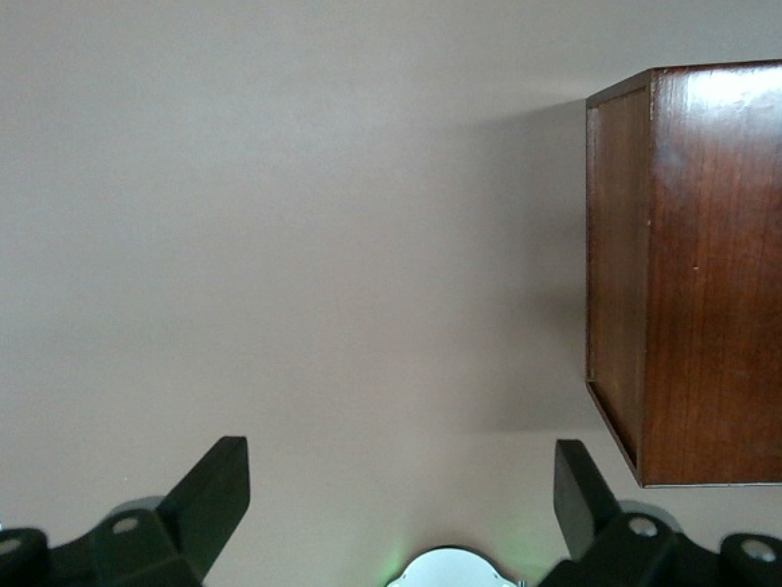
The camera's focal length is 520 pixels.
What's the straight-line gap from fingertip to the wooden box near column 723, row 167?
34.6 centimetres
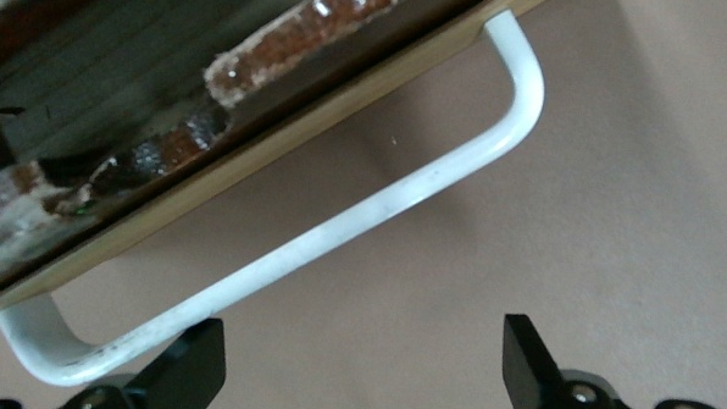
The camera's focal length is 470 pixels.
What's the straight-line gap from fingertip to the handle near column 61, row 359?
9.1 centimetres
